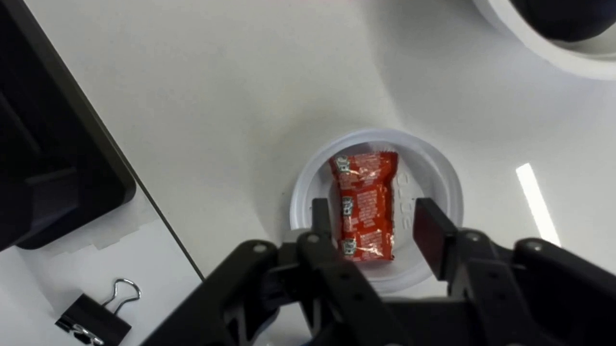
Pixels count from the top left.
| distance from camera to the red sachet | 7.4 inches |
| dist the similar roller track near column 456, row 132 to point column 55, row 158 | Similar roller track not visible |
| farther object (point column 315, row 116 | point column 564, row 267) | Point column 315, row 116 |
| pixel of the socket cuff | Socket cuff not visible |
